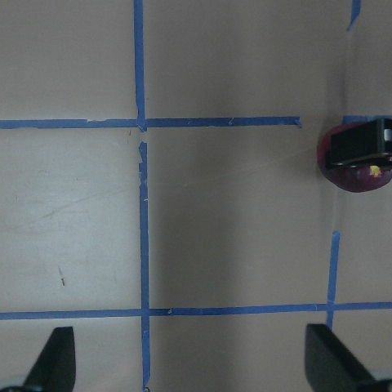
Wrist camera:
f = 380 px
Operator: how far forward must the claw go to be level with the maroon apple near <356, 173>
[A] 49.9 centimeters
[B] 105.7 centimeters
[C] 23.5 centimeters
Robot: C
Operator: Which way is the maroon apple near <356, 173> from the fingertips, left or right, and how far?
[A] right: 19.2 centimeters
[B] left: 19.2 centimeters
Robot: A
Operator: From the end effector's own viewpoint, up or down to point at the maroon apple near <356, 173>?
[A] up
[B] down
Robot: A
